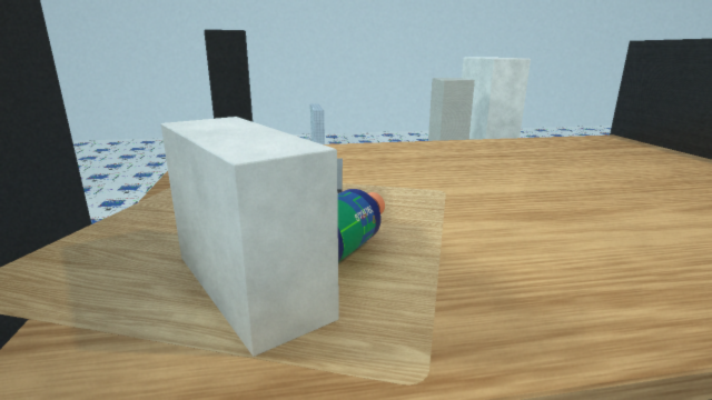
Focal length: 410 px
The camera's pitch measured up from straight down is 70°.
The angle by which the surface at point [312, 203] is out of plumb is 0°.
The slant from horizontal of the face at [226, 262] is 90°.
